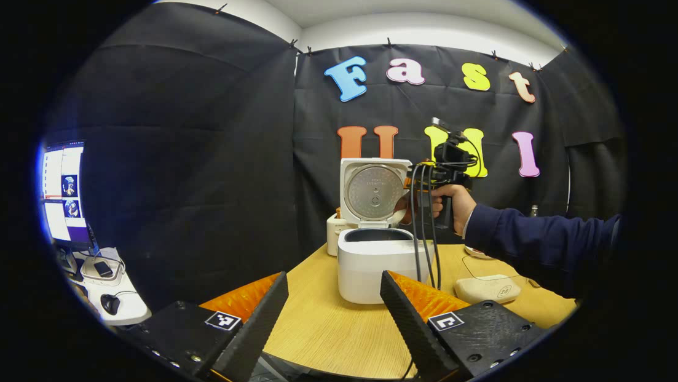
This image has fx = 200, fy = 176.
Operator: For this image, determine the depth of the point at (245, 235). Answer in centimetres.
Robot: 78.1
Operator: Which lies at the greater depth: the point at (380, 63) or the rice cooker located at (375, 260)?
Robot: point at (380, 63)
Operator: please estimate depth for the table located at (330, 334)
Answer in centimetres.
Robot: 28.9
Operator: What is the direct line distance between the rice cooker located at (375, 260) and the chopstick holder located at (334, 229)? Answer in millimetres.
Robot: 351
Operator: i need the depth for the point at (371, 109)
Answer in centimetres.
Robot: 96.9
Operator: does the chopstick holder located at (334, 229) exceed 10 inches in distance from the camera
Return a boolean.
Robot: true
